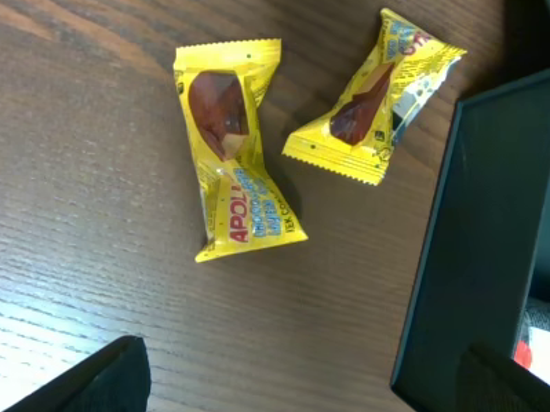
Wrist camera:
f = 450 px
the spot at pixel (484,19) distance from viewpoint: 11.1 inches
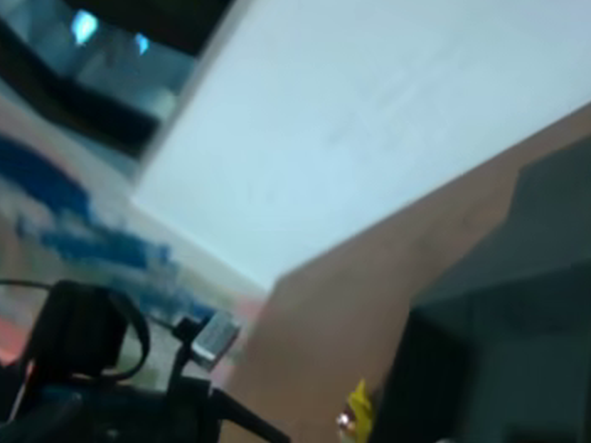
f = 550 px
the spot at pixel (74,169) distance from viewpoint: 48.6 inches
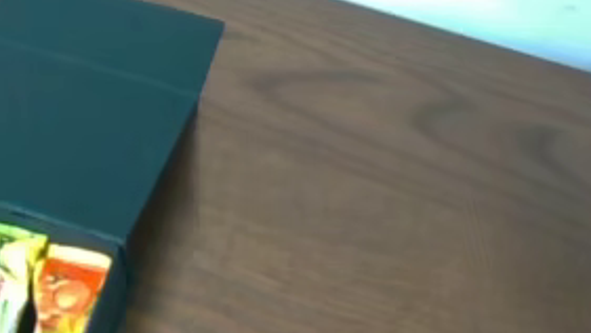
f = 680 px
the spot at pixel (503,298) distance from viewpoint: 21.2 inches
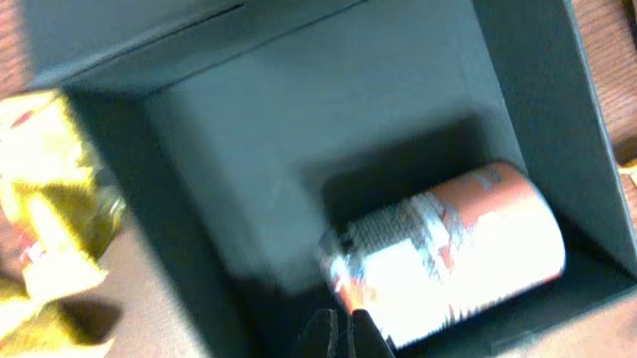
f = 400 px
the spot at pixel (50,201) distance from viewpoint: 8.3 inches
